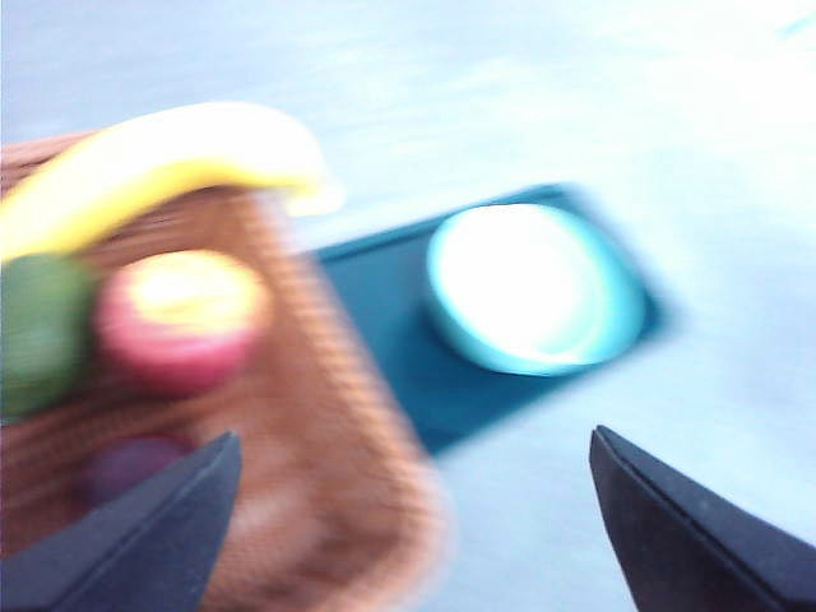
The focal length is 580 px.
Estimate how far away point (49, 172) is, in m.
0.300
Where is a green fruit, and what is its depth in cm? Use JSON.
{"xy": [46, 298], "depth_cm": 25.8}
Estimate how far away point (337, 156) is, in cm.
45.3
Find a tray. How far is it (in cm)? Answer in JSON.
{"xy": [335, 528], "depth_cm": 29.1}
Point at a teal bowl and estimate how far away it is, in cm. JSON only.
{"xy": [533, 293], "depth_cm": 40.3}
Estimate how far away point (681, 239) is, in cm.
51.4
